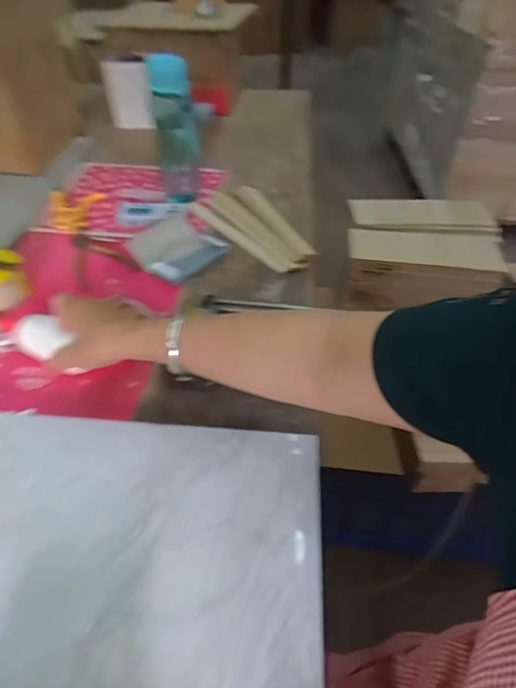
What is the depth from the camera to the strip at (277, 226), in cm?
76.2
